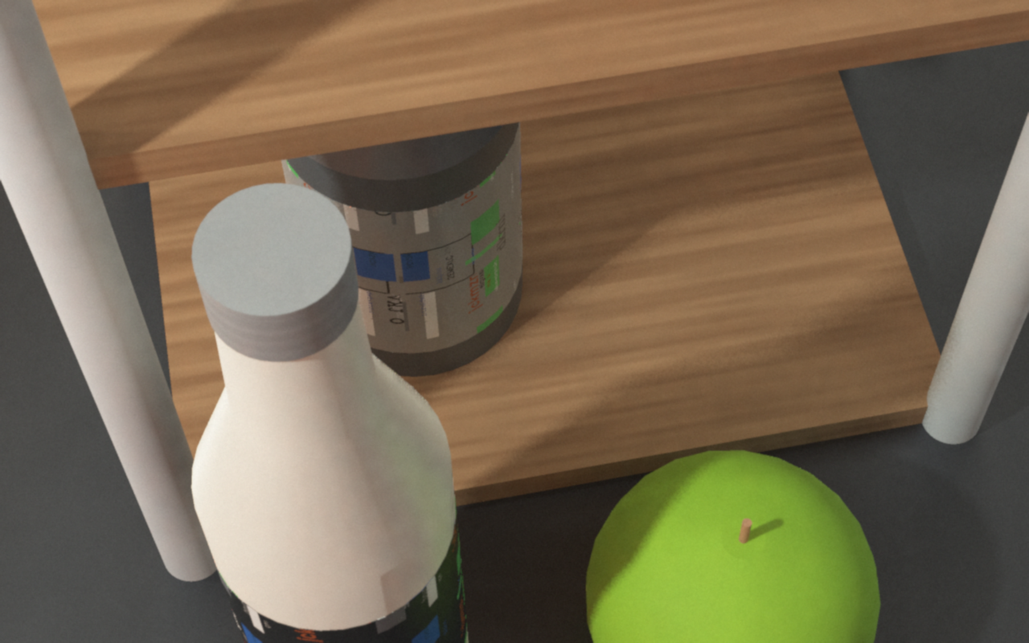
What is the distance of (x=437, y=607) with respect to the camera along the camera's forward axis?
1.502ft

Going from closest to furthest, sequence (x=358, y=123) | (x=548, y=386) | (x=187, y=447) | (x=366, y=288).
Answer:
(x=358, y=123)
(x=187, y=447)
(x=366, y=288)
(x=548, y=386)

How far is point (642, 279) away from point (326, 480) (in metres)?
0.233

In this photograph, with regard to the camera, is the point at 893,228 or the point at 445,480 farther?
the point at 893,228

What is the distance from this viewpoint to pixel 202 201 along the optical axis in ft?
2.054

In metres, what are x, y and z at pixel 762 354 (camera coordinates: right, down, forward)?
(0.079, 0.011, 0.592)

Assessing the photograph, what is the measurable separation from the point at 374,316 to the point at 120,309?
0.433 feet

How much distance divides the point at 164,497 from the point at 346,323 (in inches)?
6.93

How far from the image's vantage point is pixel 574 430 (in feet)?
1.900

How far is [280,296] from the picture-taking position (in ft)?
1.135

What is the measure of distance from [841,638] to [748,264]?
15.8 centimetres

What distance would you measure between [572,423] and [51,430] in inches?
6.55

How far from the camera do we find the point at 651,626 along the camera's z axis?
0.490 metres

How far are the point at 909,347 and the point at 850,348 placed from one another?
1.9cm

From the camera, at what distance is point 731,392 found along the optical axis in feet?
1.920

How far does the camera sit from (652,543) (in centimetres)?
49.5

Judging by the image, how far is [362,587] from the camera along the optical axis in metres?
0.419

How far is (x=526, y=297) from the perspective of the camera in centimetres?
60.4

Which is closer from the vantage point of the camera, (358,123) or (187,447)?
(358,123)

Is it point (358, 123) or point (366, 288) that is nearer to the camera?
point (358, 123)

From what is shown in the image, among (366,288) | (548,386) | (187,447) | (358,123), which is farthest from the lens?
(548,386)

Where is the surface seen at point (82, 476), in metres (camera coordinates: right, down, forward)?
(-0.136, 0.049, 0.585)

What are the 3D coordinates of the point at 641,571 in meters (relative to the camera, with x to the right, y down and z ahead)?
(0.034, 0.066, 0.494)
